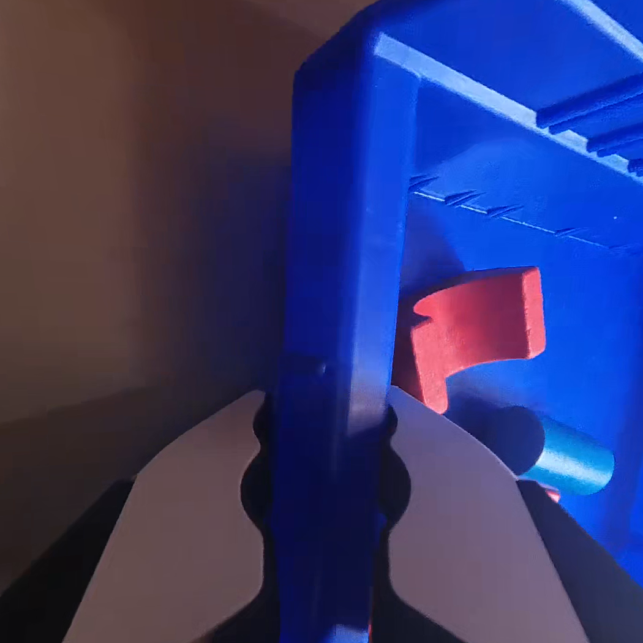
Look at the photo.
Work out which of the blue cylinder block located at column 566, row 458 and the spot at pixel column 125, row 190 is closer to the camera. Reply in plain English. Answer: The blue cylinder block located at column 566, row 458 and the spot at pixel column 125, row 190 differ in depth, and the closer of them is the spot at pixel column 125, row 190.
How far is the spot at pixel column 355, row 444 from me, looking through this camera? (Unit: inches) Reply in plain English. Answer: Relative to the camera, the spot at pixel column 355, row 444 sits at a depth of 4.1 in.
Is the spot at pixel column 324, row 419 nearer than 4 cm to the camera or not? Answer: No
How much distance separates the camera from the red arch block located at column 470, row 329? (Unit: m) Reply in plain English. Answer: The red arch block located at column 470, row 329 is at a depth of 0.163 m.
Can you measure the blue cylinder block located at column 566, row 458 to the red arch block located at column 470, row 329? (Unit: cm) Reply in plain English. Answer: The segment joining the blue cylinder block located at column 566, row 458 and the red arch block located at column 470, row 329 has a length of 7.1 cm.
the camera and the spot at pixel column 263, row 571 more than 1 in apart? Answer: Yes
